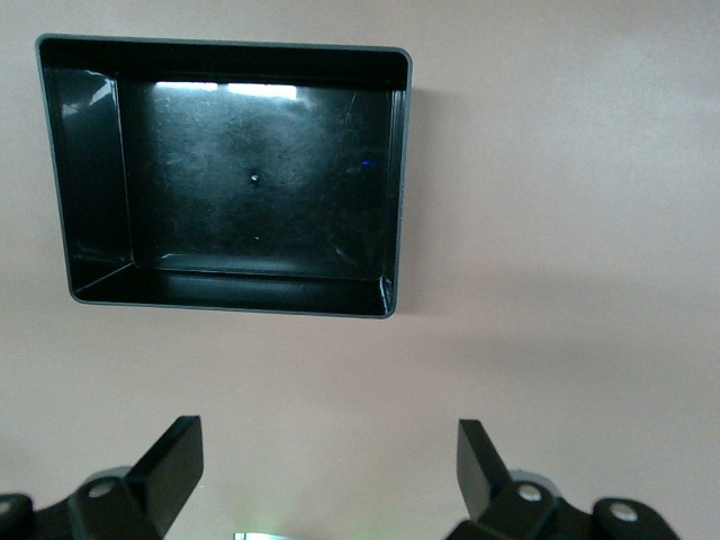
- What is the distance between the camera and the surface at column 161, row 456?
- 12.2 cm
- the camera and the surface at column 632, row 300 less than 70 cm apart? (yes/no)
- Yes
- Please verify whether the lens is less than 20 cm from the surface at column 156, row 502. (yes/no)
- Yes
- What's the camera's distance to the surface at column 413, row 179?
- 49.0 cm
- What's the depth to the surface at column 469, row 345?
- 53.3 cm
